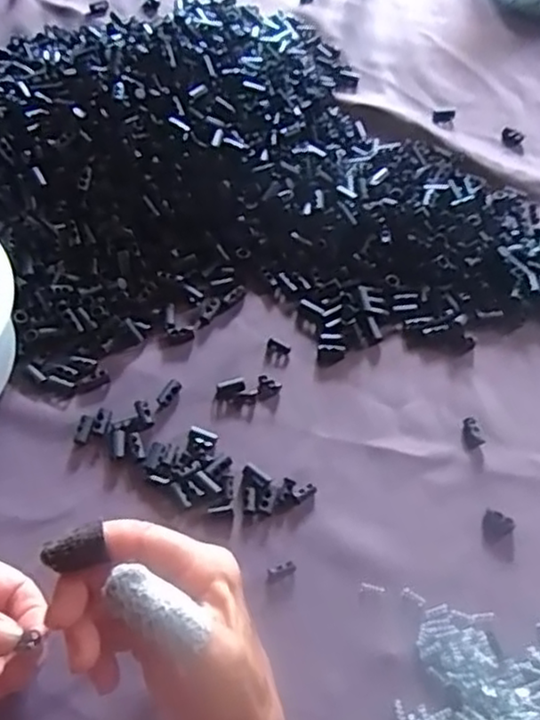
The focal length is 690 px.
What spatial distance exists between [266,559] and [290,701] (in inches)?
3.02

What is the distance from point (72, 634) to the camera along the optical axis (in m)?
0.311

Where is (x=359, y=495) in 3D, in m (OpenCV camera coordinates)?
(0.055, 0.084, 0.435)

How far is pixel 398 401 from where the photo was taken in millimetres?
469

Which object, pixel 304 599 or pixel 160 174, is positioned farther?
pixel 160 174

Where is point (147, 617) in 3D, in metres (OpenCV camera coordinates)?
(-0.049, 0.103, 0.273)

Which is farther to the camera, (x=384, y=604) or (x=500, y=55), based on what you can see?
(x=500, y=55)

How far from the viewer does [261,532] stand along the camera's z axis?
41.7 centimetres

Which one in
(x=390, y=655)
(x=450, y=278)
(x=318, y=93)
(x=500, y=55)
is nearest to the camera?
(x=390, y=655)

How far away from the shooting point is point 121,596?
0.899 ft

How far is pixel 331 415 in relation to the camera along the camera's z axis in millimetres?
461

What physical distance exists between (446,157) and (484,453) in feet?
0.826

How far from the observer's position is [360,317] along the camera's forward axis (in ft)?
1.613

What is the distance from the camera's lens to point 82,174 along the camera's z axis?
0.479 m

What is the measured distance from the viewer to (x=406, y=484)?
442 mm

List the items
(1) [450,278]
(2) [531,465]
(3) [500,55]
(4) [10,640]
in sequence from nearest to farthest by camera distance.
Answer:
1. (4) [10,640]
2. (2) [531,465]
3. (1) [450,278]
4. (3) [500,55]

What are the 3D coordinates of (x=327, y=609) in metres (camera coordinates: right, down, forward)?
(0.032, 0.143, 0.398)

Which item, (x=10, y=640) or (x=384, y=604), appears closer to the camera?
(x=10, y=640)

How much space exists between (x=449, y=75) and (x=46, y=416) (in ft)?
1.562

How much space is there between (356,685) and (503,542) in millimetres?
123

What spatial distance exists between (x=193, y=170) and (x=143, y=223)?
55mm

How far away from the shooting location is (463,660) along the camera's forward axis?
38.4 centimetres

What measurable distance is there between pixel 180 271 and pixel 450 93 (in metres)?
0.320
